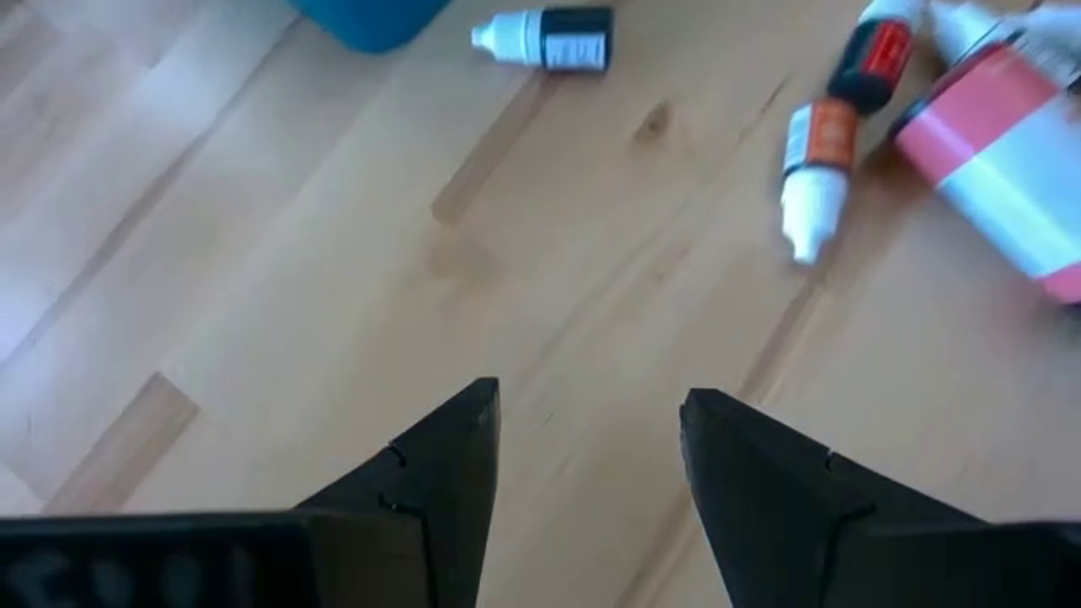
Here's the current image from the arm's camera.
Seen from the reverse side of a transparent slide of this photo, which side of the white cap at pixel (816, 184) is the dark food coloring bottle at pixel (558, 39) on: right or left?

right

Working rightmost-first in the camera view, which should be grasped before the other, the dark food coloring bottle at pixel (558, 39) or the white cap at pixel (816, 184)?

the white cap

